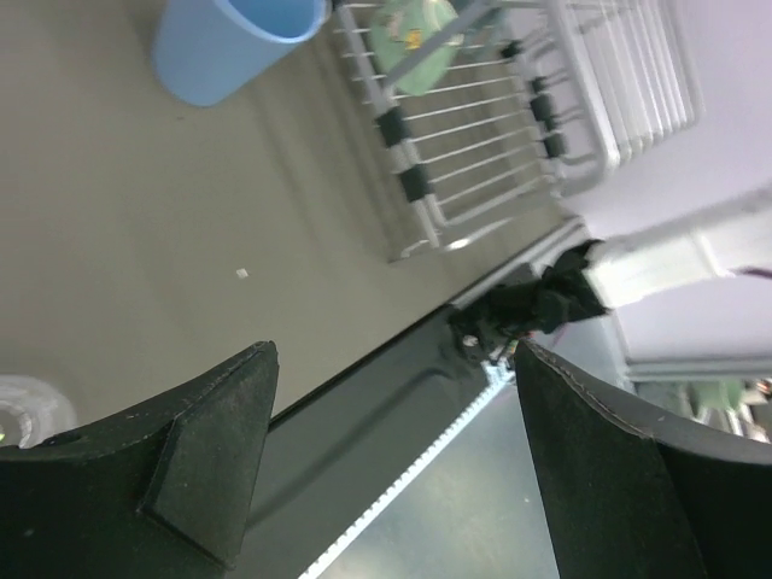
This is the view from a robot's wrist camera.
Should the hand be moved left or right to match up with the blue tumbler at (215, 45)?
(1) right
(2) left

2

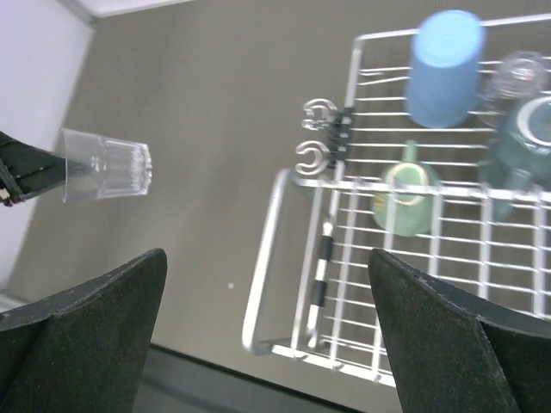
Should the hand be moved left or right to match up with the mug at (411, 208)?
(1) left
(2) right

2

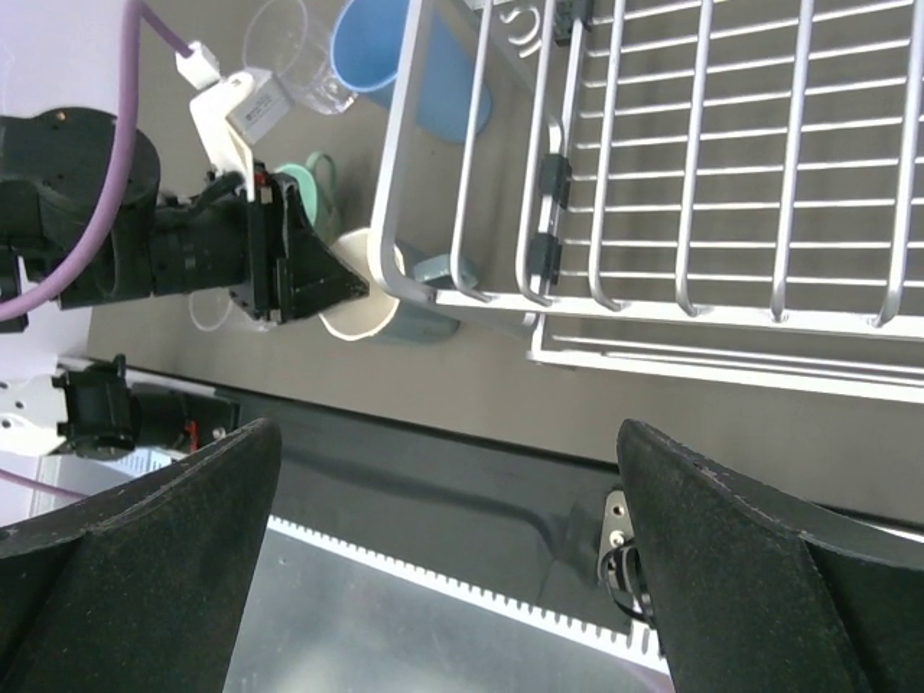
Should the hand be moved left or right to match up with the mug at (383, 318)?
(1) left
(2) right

1

